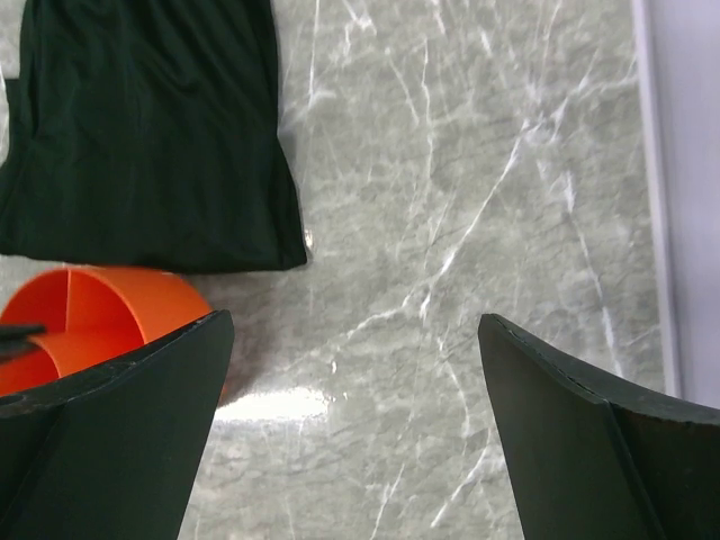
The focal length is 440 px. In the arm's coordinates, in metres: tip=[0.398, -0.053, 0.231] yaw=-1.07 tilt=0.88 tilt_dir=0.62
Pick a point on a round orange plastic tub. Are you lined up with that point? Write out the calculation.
Round orange plastic tub: at (98, 314)
Spot straight below the gripper: (403, 288)
Offset right in the picture: about -0.220 m
Offset up in the picture: about -0.017 m
Picture right, in the arm's axes = (cos(yaw), sin(yaw)) = (cos(-1.07), sin(-1.07)) = (0.480, -0.877)
Picture up, in the arm's axes = (-sin(yaw), cos(yaw)) = (0.877, 0.480)
Move = offset right * picture right + offset up * picture up = -0.220 * (0.480, -0.877) + (-0.017) * (0.877, 0.480) = (-0.121, 0.185) m
Goal = tip + move = (0.398, -0.053) + (-0.121, 0.185) = (0.277, 0.132) m
Length of the move = sqrt((-0.121)^2 + 0.185^2) = 0.221 m
Lined up (within 0.02 m)? 0.221 >= 0.02, so no
